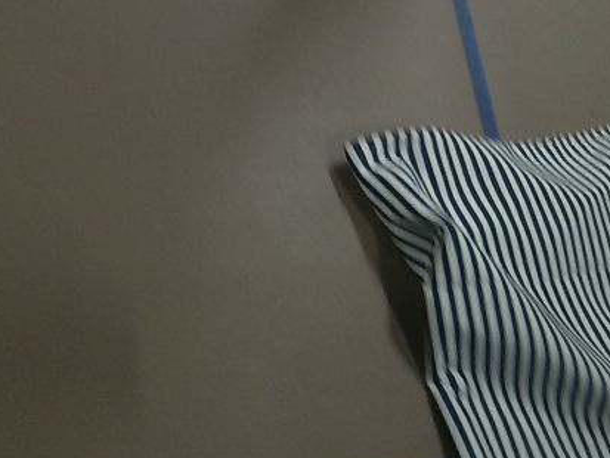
How far back from the lens is the surface at [606, 3]? Use inches. Digits only.
=> 17.3
For this image, determine the depth of the surface at [259, 387]. Use inches. Digits only.
=> 10.7
I want to know how far the surface at [265, 101] is from the camera. Use inches. Digits only.
=> 12.8
How far into the scene is the surface at [563, 213], counting from the camera? Use inches. Digits only.
=> 13.8
In this picture, how far from the camera is the surface at [169, 56]? Use inches. Digits only.
=> 12.5
